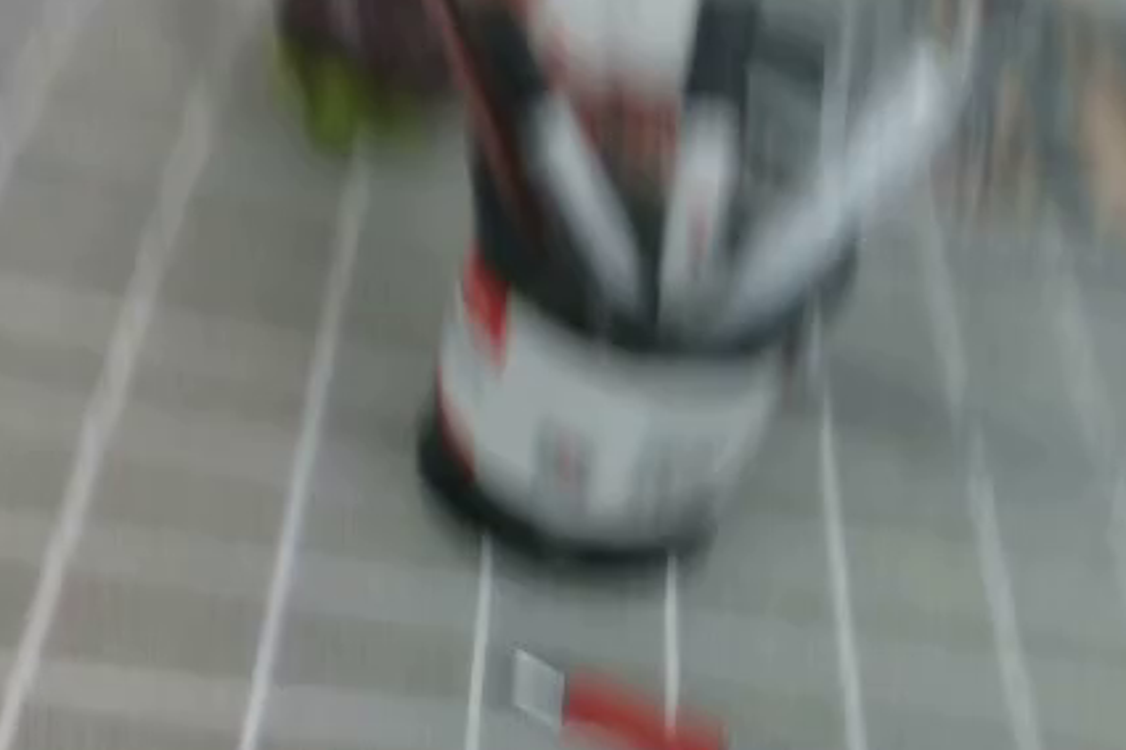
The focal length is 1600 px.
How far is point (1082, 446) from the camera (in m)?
0.51
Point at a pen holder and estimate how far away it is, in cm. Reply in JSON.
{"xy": [594, 433], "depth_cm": 37.0}
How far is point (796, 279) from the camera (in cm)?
35.3
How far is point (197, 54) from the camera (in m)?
0.51
